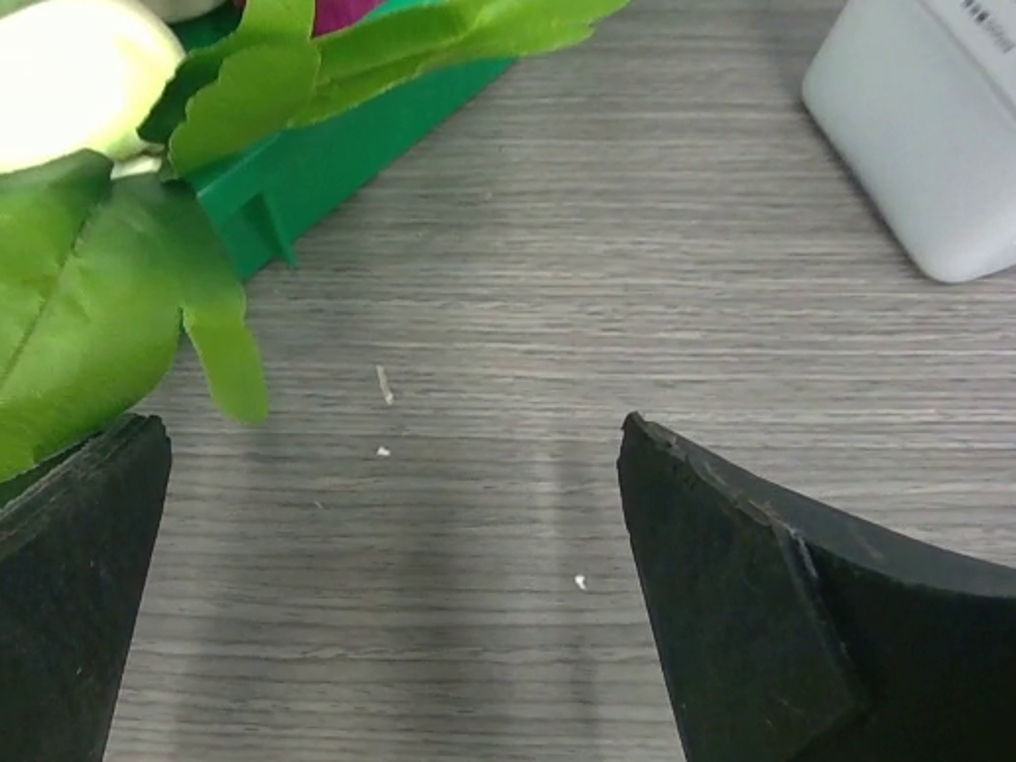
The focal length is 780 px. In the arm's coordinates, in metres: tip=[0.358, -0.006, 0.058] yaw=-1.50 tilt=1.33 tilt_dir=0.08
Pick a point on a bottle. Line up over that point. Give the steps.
Bottle: at (924, 75)
Going straight down, the gripper lands at: (406, 497)
Error right in the image ~ 0.123 m
Error up in the image ~ 0.083 m
Image right, in the arm's axes = (cos(yaw), sin(yaw)) = (cos(-1.50), sin(-1.50)) = (0.071, -0.997)
Image up, in the arm's axes = (-sin(yaw), cos(yaw)) = (0.997, 0.071)
Move = error right * image right + error up * image up = 0.123 * (0.071, -0.997) + 0.083 * (0.997, 0.071) = (0.091, -0.117) m
Target = tip + move = (0.358, -0.006) + (0.091, -0.117) = (0.449, -0.123) m
Distance to move = sqrt(0.091**2 + (-0.117)**2) = 0.148 m
Lined up to begin with (within 0.02 m)? 0.148 >= 0.02, so no
